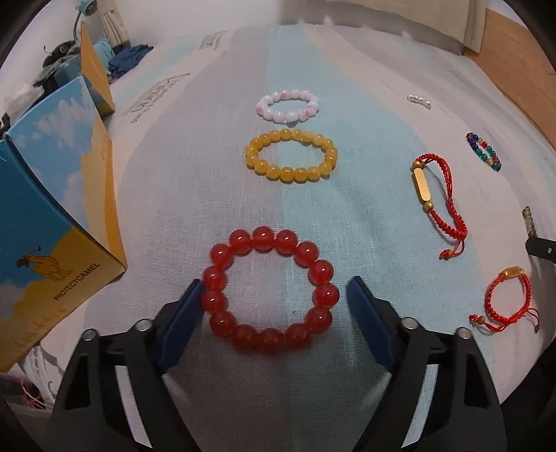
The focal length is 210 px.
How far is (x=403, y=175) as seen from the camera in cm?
14.5

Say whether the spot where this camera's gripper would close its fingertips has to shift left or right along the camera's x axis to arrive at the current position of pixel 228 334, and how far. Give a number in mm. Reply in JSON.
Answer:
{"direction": "left", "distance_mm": 24}

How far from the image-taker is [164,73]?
42.2 centimetres

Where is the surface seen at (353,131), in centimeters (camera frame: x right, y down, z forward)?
(7.2, -9.1, 17.7)

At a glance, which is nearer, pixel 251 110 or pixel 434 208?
pixel 434 208

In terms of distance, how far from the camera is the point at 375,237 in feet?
0.399

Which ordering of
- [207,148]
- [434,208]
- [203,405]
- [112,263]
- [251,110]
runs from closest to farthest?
[203,405] → [112,263] → [434,208] → [207,148] → [251,110]

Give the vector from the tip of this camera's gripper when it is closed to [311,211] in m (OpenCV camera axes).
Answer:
(0.022, -0.045, 0.003)

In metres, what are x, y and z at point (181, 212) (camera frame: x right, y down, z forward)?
(-0.066, -0.011, 0.138)

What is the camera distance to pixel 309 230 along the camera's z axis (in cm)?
12.7

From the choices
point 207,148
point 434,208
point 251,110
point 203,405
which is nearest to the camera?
point 203,405

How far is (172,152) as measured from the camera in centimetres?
17.6

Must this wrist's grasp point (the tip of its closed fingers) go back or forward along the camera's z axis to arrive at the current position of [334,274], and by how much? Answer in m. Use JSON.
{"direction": "back", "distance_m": 0.019}

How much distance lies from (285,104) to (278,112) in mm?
36

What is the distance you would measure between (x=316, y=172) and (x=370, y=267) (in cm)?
7.4

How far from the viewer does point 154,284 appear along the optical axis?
0.112m

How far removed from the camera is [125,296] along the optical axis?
108 millimetres

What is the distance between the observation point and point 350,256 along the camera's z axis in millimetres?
117

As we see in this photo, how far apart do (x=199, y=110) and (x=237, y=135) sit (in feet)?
0.304

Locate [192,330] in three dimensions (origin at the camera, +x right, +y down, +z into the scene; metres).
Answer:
(-0.040, 0.049, 0.088)

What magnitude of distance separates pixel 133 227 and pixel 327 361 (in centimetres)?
15.4

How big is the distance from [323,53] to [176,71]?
1.267 ft

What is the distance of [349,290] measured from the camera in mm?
104

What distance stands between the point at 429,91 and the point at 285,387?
19.41 inches

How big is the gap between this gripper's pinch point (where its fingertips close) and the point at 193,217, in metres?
0.070

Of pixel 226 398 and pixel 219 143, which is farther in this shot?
pixel 219 143

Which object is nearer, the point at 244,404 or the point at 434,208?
the point at 244,404
